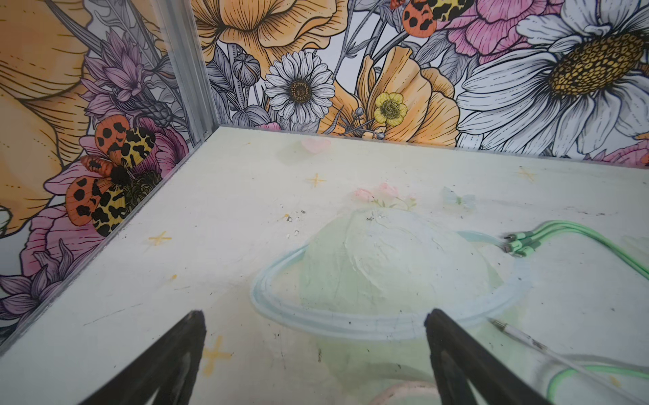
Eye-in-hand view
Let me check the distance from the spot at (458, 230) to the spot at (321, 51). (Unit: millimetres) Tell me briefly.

My estimate is 325mm.

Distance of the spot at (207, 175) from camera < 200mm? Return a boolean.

false

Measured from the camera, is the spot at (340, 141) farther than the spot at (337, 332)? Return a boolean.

true

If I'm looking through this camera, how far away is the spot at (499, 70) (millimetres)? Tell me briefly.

Approximately 360mm.

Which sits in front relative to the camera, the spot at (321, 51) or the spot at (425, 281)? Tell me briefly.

It looks like the spot at (425, 281) is nearer.

